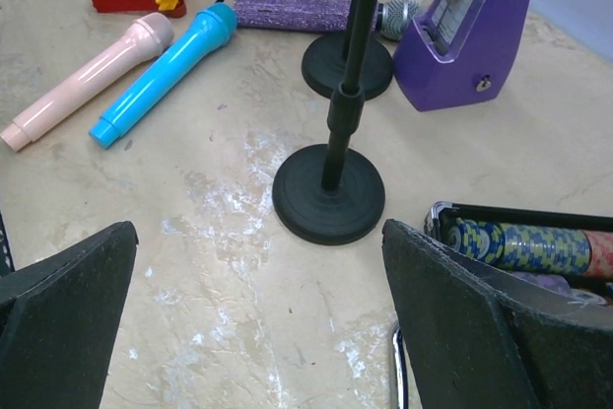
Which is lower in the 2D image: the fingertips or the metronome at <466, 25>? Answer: the fingertips
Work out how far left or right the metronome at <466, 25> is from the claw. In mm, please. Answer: 202 mm to the right
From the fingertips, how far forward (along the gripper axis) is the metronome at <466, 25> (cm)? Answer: approximately 30.8 cm
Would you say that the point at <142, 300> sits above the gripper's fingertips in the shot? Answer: no
